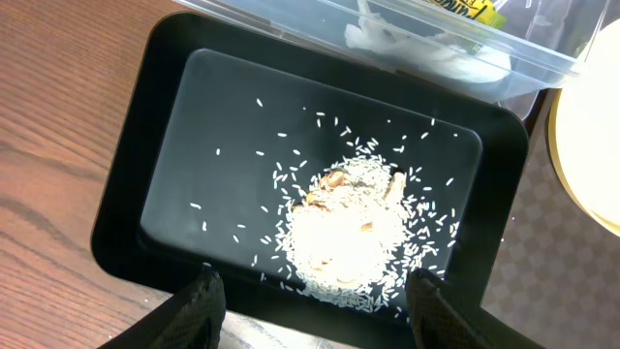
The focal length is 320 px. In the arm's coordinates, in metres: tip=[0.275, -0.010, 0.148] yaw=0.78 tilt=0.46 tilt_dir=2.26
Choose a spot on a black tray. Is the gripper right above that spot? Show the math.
Black tray: at (216, 66)
Spot straight below the gripper: (302, 219)
Gap right in the picture ≈ -0.069 m
Gap up in the picture ≈ 0.120 m
Picture right, in the arm's axes = (cos(yaw), sin(yaw)) = (cos(0.78), sin(0.78)) = (0.711, 0.703)
Picture up, in the arm's axes = (-sin(yaw), cos(yaw)) = (-0.703, 0.711)
Move = gap right * picture right + gap up * picture up = -0.069 * (0.711, 0.703) + 0.120 * (-0.703, 0.711) = (-0.133, 0.037) m
Target = tip + move = (0.275, -0.010) + (-0.133, 0.037) = (0.142, 0.027) m
Length of the move = sqrt((-0.133)^2 + 0.037^2) = 0.138 m
Lined up (within 0.02 m)? 0.138 >= 0.02, so no
